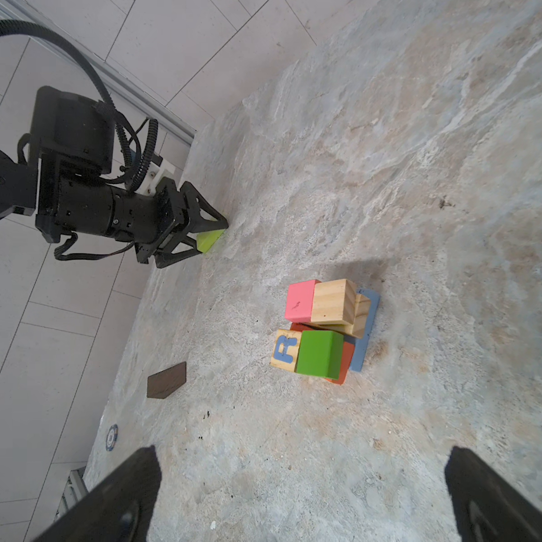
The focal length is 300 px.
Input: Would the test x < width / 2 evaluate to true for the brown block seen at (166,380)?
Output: yes
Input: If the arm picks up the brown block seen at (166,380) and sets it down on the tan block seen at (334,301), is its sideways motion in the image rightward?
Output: yes
